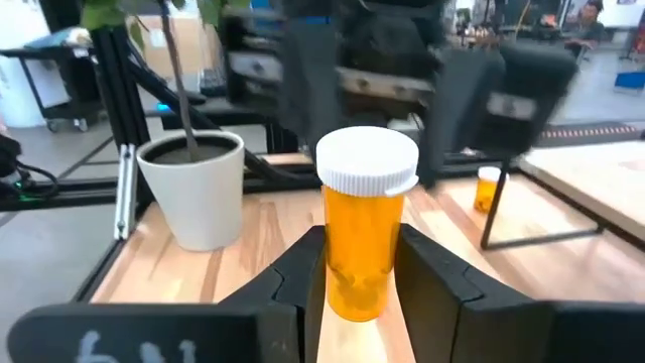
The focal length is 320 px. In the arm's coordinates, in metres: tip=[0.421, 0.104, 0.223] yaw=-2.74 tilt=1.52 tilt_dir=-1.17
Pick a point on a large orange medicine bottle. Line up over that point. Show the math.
Large orange medicine bottle: at (365, 237)
Where the gripper would land: (356, 237)
Offset right in the picture ~ 0.001 m
Offset up in the picture ~ -0.016 m
Picture right, in the arm's axes = (cos(yaw), sin(yaw)) = (cos(-2.74), sin(-2.74)) = (-0.920, -0.391)
Picture up, in the arm's axes = (-sin(yaw), cos(yaw)) = (0.391, -0.920)
Move = offset right * picture right + offset up * picture up = 0.001 * (-0.920, -0.391) + (-0.016) * (0.391, -0.920) = (-0.007, 0.014) m
Goal = tip + move = (0.421, 0.104) + (-0.007, 0.014) = (0.414, 0.118) m
Distance to move = sqrt((-0.007)**2 + 0.014**2) = 0.016 m
Lined up already (within 0.02 m)? 0.016 < 0.02, so yes
